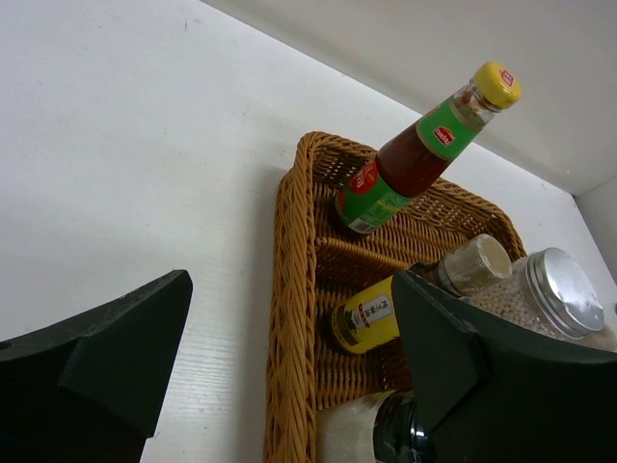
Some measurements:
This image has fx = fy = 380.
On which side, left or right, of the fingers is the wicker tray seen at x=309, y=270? right
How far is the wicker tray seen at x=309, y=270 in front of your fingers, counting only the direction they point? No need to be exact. 3 inches
